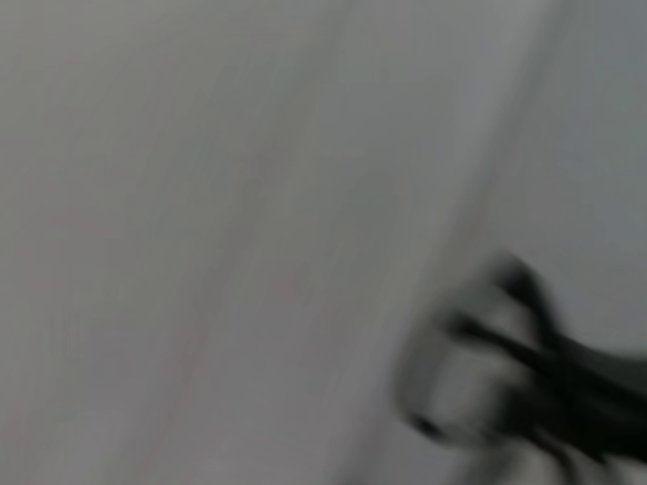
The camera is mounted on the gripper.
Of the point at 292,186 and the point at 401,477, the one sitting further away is the point at 401,477.
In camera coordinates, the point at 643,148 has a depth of 32 inches.
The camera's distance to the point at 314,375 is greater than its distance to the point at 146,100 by 13 inches.
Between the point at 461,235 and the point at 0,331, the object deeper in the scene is the point at 461,235.
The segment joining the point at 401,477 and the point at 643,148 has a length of 16 inches.
